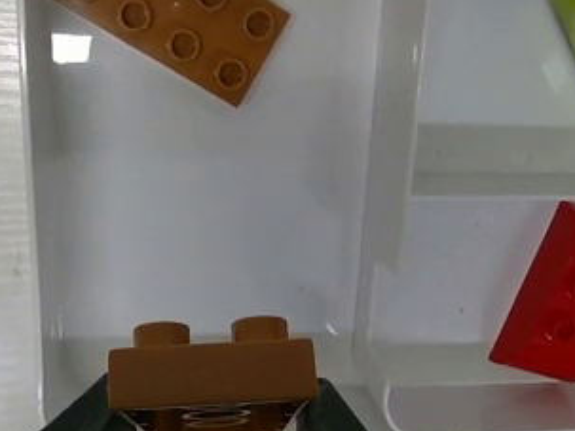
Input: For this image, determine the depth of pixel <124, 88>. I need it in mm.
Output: About 233 mm.
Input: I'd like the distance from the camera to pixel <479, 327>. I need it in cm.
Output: About 27.6 cm.
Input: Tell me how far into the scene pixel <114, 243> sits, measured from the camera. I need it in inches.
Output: About 9.6 in.
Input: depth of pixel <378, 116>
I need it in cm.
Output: About 24.9 cm.
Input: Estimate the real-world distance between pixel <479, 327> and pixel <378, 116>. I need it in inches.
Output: About 3.4 in.
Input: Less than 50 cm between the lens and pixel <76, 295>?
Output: Yes.
